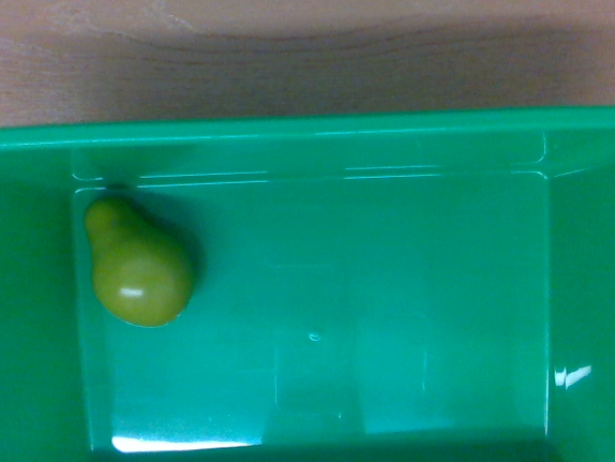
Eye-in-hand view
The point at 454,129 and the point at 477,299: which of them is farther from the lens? the point at 477,299
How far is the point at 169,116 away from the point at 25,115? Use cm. ~10.2cm
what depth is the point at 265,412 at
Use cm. ~49.0cm
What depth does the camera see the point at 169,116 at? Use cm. ~47.3cm
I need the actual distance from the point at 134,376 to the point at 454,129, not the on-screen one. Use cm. ~29.6cm
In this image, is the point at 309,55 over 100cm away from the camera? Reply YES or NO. NO
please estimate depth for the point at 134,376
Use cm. ~48.5cm
